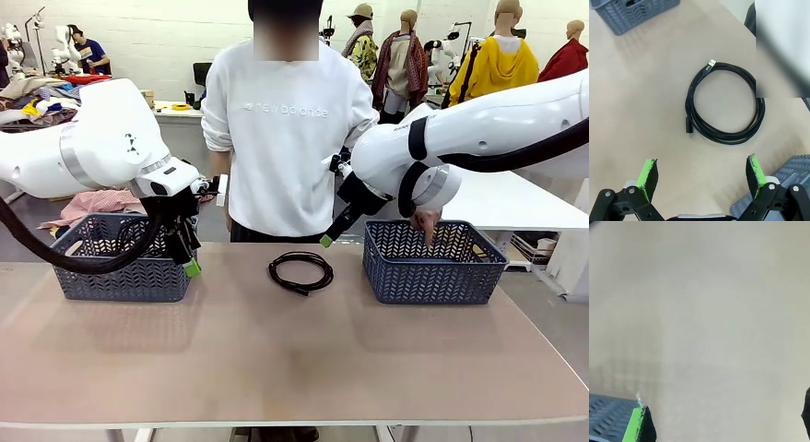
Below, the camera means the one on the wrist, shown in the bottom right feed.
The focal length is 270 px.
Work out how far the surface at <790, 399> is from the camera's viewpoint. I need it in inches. 12.5 in
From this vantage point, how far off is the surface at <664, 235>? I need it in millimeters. 315 mm
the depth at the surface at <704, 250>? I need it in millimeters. 312 mm
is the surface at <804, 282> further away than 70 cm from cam no
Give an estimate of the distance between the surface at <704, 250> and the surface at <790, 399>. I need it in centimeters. 20.8 cm
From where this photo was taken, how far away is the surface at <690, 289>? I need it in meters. 0.318 m
